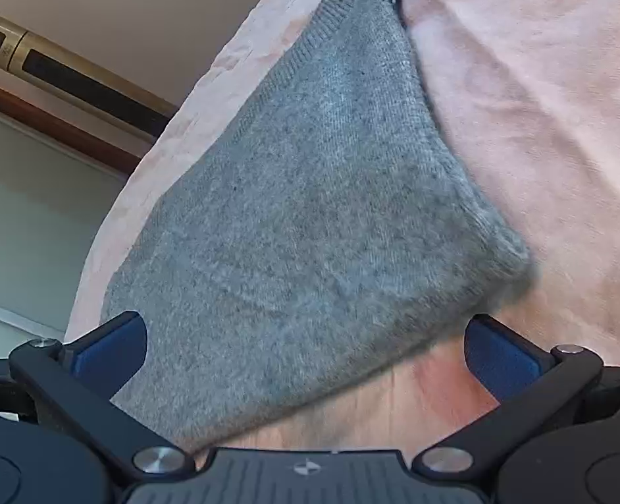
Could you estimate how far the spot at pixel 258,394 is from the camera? 191 mm
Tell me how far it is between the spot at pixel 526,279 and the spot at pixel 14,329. 1168 mm
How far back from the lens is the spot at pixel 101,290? 665 mm
